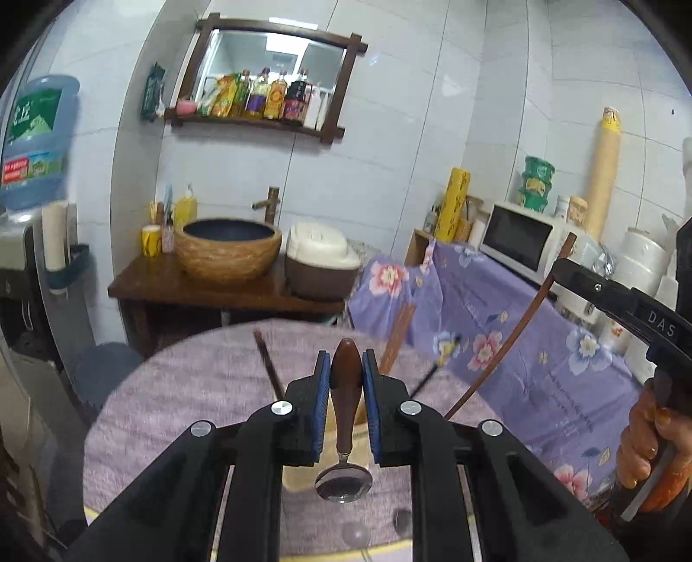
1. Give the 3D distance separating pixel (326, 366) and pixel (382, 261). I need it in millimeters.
roughly 850 millimeters
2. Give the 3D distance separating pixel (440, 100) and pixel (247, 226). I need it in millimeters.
roughly 1158 millimeters
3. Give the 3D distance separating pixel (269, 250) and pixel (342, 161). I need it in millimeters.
roughly 583 millimeters
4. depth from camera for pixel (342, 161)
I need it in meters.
1.102 meters, roughly.
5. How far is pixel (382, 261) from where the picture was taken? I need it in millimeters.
Its depth is about 941 millimeters.
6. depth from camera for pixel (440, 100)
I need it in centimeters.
Its depth is about 106.9 centimeters.
